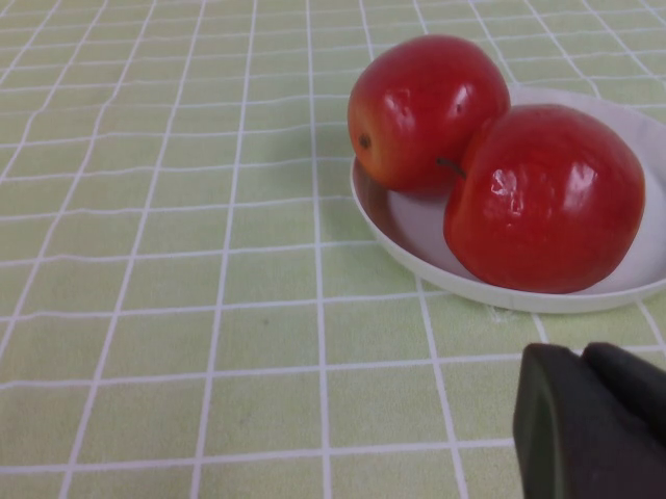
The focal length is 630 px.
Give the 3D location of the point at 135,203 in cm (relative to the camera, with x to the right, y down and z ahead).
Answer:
(-11.1, -3.2, 36.3)

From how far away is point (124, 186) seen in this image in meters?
0.376

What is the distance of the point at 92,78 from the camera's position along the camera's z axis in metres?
0.487

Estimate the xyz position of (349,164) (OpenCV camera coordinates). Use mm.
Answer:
(12, -56, 379)

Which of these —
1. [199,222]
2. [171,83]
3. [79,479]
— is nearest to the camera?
[79,479]

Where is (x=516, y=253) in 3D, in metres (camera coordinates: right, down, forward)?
(0.076, -0.002, 0.254)

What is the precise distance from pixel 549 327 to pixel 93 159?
0.291 metres

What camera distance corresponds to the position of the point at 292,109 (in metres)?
0.433

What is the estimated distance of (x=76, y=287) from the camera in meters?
0.314

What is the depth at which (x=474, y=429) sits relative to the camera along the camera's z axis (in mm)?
242

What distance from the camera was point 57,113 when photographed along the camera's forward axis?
449 millimetres

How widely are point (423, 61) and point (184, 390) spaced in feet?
0.605

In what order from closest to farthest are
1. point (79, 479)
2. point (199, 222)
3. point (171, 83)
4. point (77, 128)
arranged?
1. point (79, 479)
2. point (199, 222)
3. point (77, 128)
4. point (171, 83)

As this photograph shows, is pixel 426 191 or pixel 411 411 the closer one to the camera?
pixel 411 411

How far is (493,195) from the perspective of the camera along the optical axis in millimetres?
253

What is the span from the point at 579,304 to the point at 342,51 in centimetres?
31.0

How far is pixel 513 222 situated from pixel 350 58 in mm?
282

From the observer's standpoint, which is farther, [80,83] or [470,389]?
[80,83]

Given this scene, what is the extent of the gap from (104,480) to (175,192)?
0.180m

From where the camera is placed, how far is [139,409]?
258mm

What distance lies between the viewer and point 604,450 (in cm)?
7.5

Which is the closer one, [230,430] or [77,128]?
[230,430]

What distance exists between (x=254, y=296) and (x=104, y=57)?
1.039 ft
